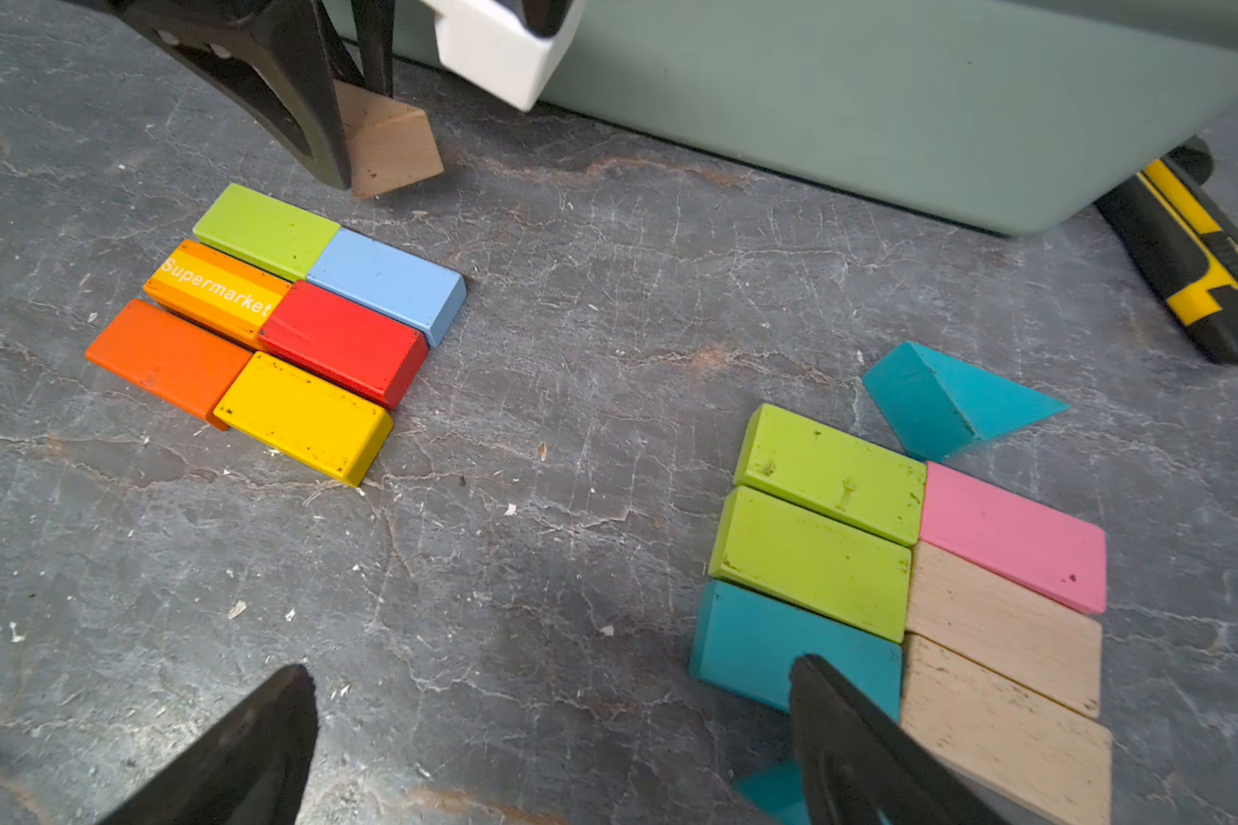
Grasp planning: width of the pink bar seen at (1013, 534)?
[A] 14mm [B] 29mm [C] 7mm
[B] 29mm
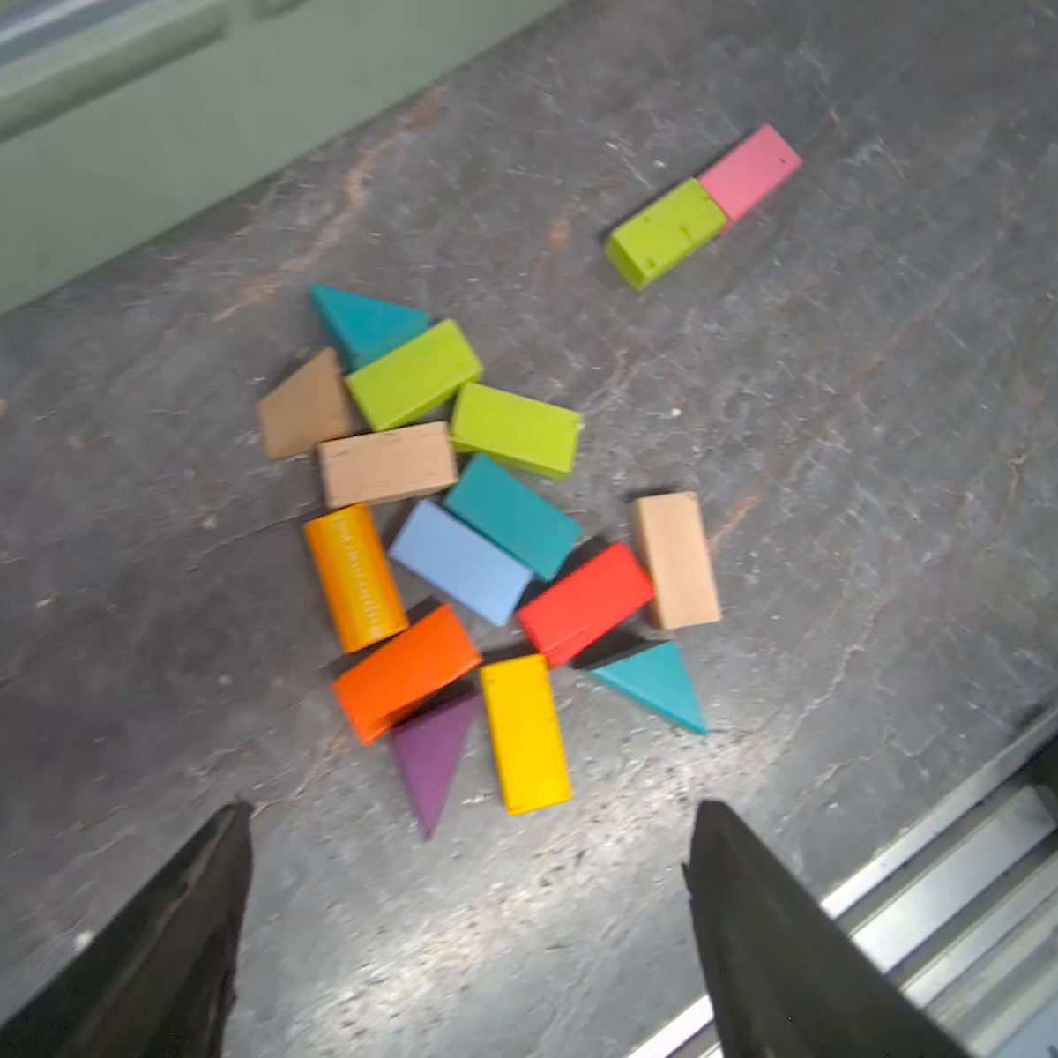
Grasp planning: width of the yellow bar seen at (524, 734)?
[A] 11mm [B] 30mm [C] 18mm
[B] 30mm
